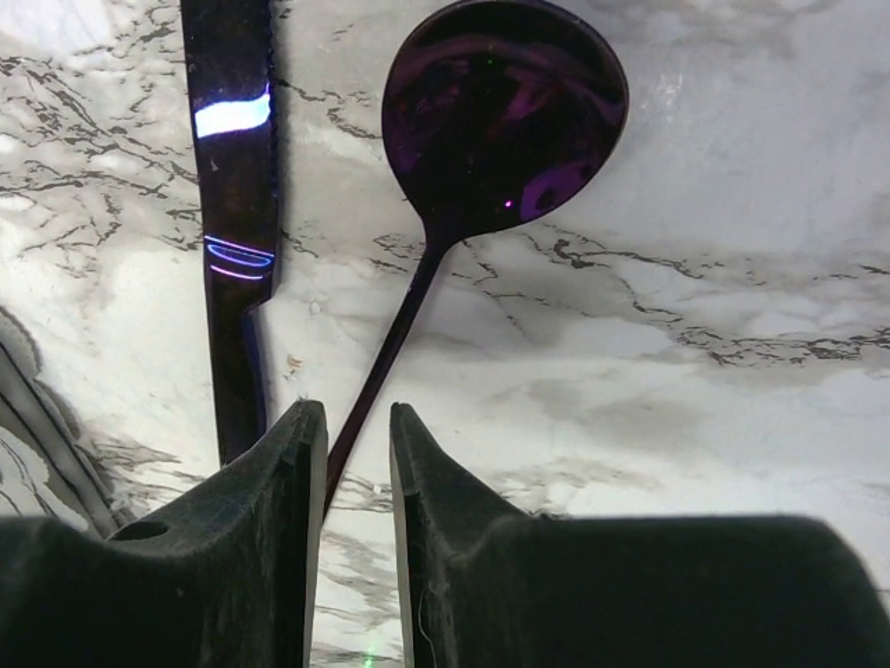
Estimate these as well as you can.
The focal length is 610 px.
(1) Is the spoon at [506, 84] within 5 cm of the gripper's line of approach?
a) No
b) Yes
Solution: a
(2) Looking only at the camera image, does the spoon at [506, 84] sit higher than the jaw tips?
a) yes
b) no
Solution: a
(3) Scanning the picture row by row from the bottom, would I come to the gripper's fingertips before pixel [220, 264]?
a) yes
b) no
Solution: a
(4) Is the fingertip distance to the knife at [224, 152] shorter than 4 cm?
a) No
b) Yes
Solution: a
